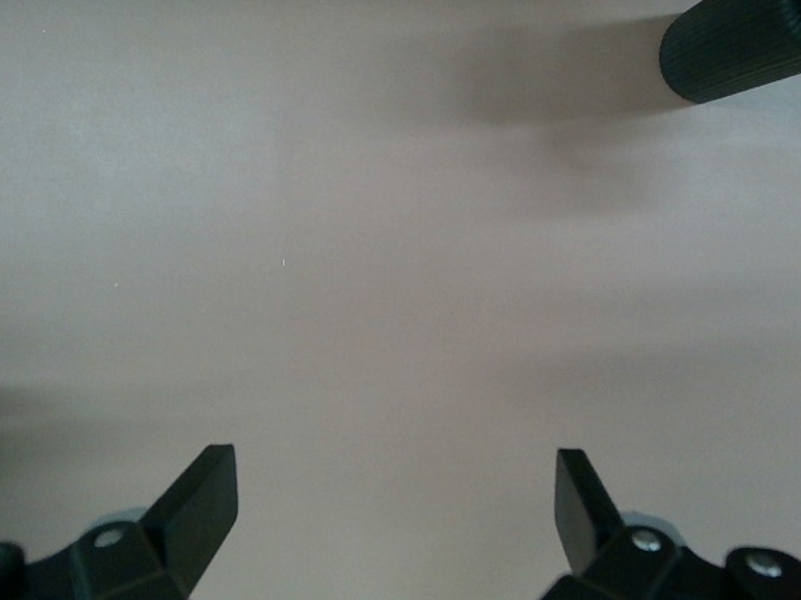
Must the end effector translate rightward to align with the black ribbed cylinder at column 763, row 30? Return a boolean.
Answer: True
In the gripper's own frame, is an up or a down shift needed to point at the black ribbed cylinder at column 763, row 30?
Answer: Up
